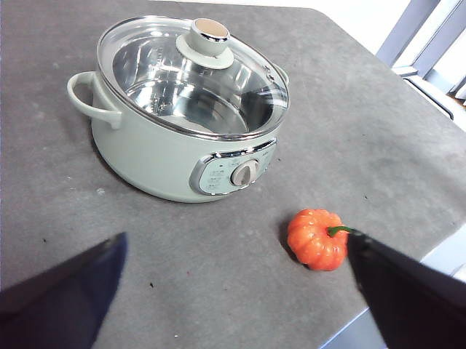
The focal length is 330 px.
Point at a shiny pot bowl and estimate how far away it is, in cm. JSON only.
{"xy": [188, 108], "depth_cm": 53.3}
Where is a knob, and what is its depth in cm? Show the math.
Pixel: (245, 174)
Edges: (231, 182), (258, 166)
Apparent span = √((258 - 231)² + (182 - 166)²) = 31 px
True span ≈ 4.0 cm
Distance = focal length × true span / apparent span = 330 × 4.0 / 31 = 42.6 cm
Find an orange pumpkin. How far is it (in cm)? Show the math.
Pixel: (317, 236)
Edges: (318, 209), (318, 270)
Apparent span = 270 - 209 = 61 px
True span ≈ 7.8 cm
Distance = focal length × true span / apparent span = 330 × 7.8 / 61 = 42.2 cm
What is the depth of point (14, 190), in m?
0.385
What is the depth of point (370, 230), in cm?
52.4
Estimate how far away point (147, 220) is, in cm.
41.2
